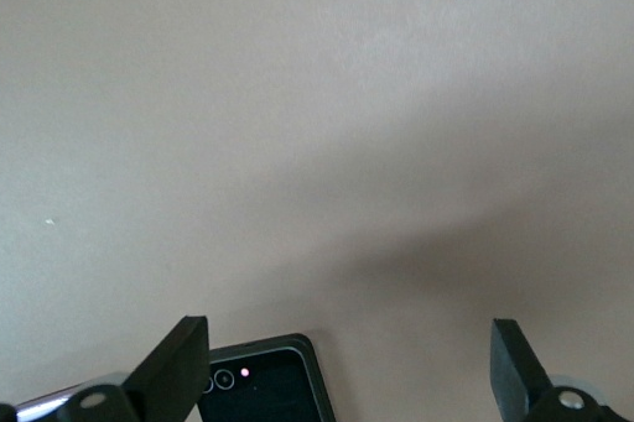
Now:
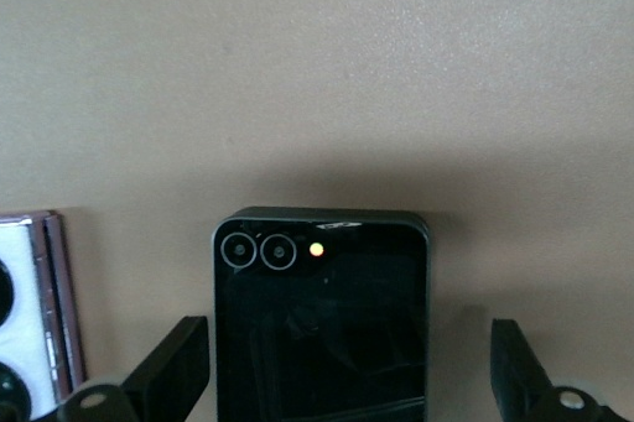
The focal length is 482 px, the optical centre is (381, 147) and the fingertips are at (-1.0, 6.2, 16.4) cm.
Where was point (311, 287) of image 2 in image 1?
[247, 394]
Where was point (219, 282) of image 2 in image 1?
[200, 401]
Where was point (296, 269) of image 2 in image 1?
[236, 386]
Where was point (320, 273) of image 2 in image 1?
[250, 385]
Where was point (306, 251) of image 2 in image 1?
[239, 375]
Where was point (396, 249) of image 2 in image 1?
[287, 363]
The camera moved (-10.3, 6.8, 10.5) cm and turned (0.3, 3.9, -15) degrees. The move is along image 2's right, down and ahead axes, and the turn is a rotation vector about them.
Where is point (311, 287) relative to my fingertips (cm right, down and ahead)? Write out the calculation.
Match in image 1: (247, 394)
Lens distortion: small
Without the rotation = (247, 394) rotated by (-0.3, -3.9, 15) degrees = (149, 355)
Parallax in x = 149 - 311 = -162 px
Pixels from centre = 149 - 381 = -232 px
Depth = (focal length * move right - pixels from centre * move ahead) / parallax = (482 * (-10.3) - (-232) * 10.5) / (-162) = (-4964.6 - (-2436)) / (-162) = -2528.6 / (-162) = 15.6 cm
Right of the camera = (x - centre x) * depth / focal length = (311 - 381) * 15.6 / 482 = -2.3 cm
Down from the camera = (y - centre y) * depth / focal length = (287 - 147) * 15.6 / 482 = 4.5 cm
Offset = (right, down, depth) - fingertips = (-2.3, 4.5, 15.6) - (-1.0, 6.2, 16.4) = (-1.3, -1.7, -0.8) cm
Between the fingers? maybe
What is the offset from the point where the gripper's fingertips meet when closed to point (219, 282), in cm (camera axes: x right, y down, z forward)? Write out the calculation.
Match in image 1: (200, 401)
Lens distortion: small
Without the rotation = (200, 401) rotated by (-0.3, -3.9, 15) degrees = (98, 351)
Parallax in x = 98 - 219 = -121 px
Pixels from centre = 98 - 381 = -283 px
Depth = (focal length * move right - pixels from centre * move ahead) / parallax = (482 * (-10.3) - (-283) * 10.5) / (-121) = (-4964.6 - (-2971.5)) / (-121) = -1993.1 / (-121) = 16.5 cm
Right of the camera = (x - centre x) * depth / focal length = (219 - 381) * 16.5 / 482 = -5.5 cm
Down from the camera = (y - centre y) * depth / focal length = (282 - 147) * 16.5 / 482 = 4.6 cm
Offset = (right, down, depth) - fingertips = (-5.5, 4.6, 16.5) - (-1.0, 6.2, 16.4) = (-4.5, -1.6, 0.1) cm
Between the fingers? maybe
